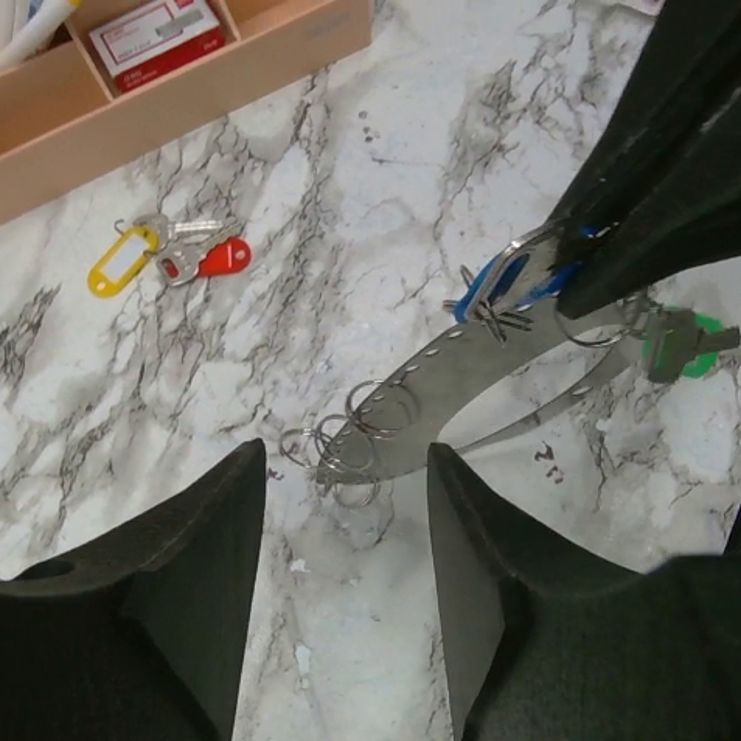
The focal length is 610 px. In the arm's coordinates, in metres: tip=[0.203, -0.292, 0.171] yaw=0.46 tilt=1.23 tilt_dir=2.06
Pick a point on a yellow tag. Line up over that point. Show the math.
Yellow tag: at (125, 260)
Spot straight below the gripper: (380, 530)
Offset right in the image: about -0.145 m
Offset up in the image: about 0.150 m
Image right, in the arm's axes = (cos(yaw), sin(yaw)) = (cos(0.46), sin(0.46)) = (0.896, 0.444)
Image up, in the arm's axes = (-sin(yaw), cos(yaw)) = (-0.444, 0.896)
Move = offset right * image right + offset up * image up = -0.145 * (0.896, 0.444) + 0.150 * (-0.444, 0.896) = (-0.197, 0.070) m
New position = tip + move = (0.203, -0.292) + (-0.197, 0.070) = (0.006, -0.222) m
Distance to move = sqrt((-0.197)^2 + 0.070^2) = 0.209 m
Already lined up (within 0.02 m)? 0.209 >= 0.02, so no
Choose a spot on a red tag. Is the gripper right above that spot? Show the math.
Red tag: at (232, 257)
Spot straight below the gripper: (380, 530)
Offset right in the image: about -0.083 m
Offset up in the image: about 0.150 m
Image right, in the arm's axes = (cos(yaw), sin(yaw)) = (cos(0.46), sin(0.46)) = (0.896, 0.444)
Image up, in the arm's axes = (-sin(yaw), cos(yaw)) = (-0.444, 0.896)
Move = offset right * image right + offset up * image up = -0.083 * (0.896, 0.444) + 0.150 * (-0.444, 0.896) = (-0.141, 0.098) m
New position = tip + move = (0.203, -0.292) + (-0.141, 0.098) = (0.062, -0.194) m
Distance to move = sqrt((-0.141)^2 + 0.098^2) = 0.172 m
Lined up (within 0.02 m)? 0.172 >= 0.02, so no
